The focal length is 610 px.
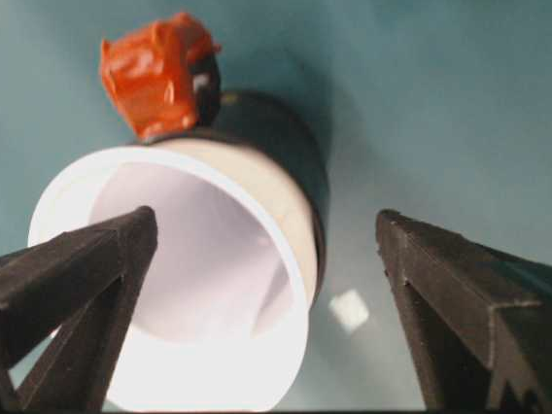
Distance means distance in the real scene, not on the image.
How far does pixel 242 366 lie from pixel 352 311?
8.4 cm

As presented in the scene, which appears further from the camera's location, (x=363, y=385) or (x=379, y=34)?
(x=363, y=385)

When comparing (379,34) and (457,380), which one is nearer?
(457,380)

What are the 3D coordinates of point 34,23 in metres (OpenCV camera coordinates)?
(-0.087, -0.066, 0.220)

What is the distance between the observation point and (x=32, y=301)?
0.235ft

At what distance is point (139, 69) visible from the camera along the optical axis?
148 millimetres

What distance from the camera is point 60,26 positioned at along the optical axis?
22.0 cm

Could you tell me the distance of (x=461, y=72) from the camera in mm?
213

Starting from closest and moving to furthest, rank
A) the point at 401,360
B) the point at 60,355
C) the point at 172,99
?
the point at 60,355
the point at 172,99
the point at 401,360

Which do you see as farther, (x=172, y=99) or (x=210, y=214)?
(x=210, y=214)

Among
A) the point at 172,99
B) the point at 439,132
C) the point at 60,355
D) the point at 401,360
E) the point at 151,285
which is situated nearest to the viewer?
the point at 60,355

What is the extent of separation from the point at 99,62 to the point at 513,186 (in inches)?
6.31

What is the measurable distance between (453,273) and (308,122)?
0.493 feet

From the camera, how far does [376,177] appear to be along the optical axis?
0.756 ft

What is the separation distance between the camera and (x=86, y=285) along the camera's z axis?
88mm

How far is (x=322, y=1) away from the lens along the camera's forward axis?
0.208 meters

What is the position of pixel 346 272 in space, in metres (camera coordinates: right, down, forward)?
(0.029, 0.027, 0.247)

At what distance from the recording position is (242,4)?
21.1cm

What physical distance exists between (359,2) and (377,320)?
0.127 m

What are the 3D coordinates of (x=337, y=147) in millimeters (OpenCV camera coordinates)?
(23, -22, 227)

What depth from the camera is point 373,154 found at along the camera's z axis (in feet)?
0.746

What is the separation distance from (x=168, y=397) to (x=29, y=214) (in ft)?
0.377

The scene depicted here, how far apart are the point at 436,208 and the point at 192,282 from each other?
0.318ft
